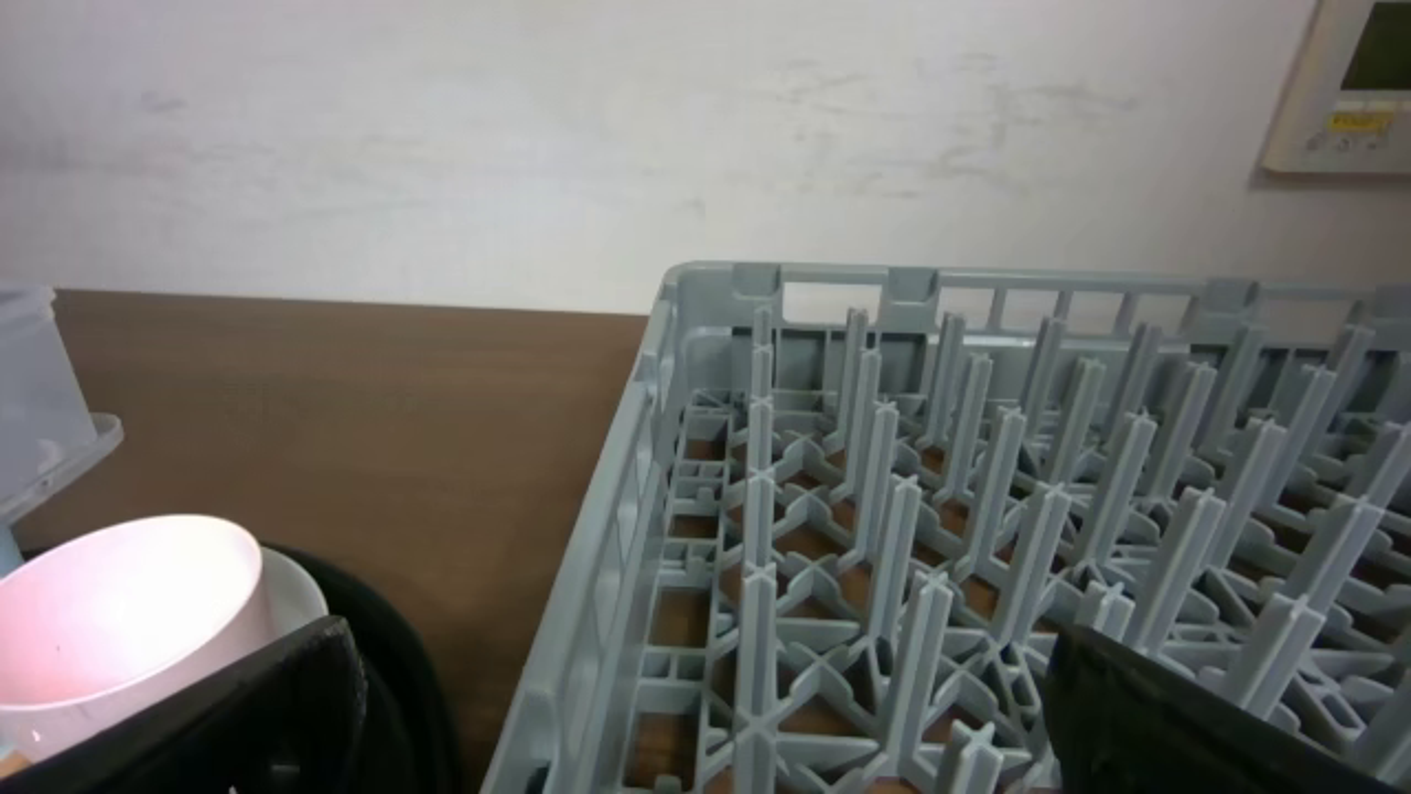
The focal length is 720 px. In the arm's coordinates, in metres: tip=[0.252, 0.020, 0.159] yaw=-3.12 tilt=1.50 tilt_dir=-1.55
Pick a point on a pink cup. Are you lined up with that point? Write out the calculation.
Pink cup: at (122, 607)
Spot straight below the gripper: below the image
Error right in the image ≈ -0.181 m
Error up in the image ≈ 0.095 m
Image right, in the arm's axes = (cos(yaw), sin(yaw)) = (cos(-3.12), sin(-3.12)) = (-1.000, -0.022)
Image up, in the arm's axes = (-sin(yaw), cos(yaw)) = (0.022, -1.000)
Move = error right × image right + error up × image up = -0.181 × (-1.000, -0.022) + 0.095 × (0.022, -1.000) = (0.183, -0.091) m
Goal = tip + move = (0.252, 0.020) + (0.183, -0.091) = (0.435, -0.071) m
Length of the move = √(0.183² + (-0.091)²) = 0.204 m
Lined up (within 0.02 m)? 0.204 ≥ 0.02, so no
